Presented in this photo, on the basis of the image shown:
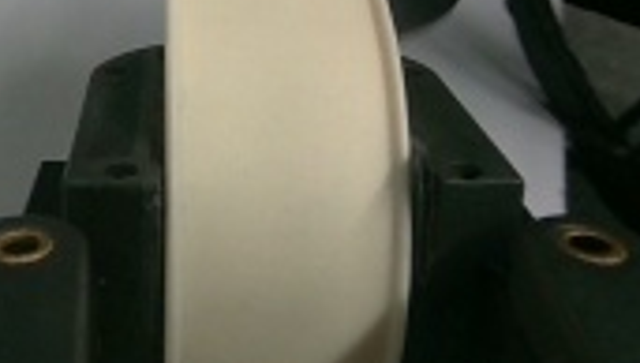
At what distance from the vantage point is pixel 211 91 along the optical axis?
0.272 feet

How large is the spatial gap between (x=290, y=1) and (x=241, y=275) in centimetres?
3.1

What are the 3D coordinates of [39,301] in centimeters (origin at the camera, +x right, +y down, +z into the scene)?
(-2.3, 1.0, 6.4)

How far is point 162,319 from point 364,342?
0.065 feet

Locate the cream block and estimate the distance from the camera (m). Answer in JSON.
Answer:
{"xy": [282, 147], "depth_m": 0.082}

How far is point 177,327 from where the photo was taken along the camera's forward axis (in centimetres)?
7.9

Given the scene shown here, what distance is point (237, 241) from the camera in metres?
0.08

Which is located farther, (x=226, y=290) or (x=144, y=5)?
(x=144, y=5)

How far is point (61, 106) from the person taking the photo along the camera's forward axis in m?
0.24

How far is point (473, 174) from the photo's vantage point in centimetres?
8.3

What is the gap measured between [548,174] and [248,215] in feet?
0.79

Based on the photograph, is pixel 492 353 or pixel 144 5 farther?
pixel 144 5

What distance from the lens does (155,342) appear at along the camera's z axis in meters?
0.08

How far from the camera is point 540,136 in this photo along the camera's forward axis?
0.31 metres

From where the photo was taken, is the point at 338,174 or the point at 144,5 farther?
the point at 144,5

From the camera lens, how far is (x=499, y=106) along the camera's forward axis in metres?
0.32

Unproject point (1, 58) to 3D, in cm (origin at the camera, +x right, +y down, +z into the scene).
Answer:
(-10.1, -3.8, 24.3)
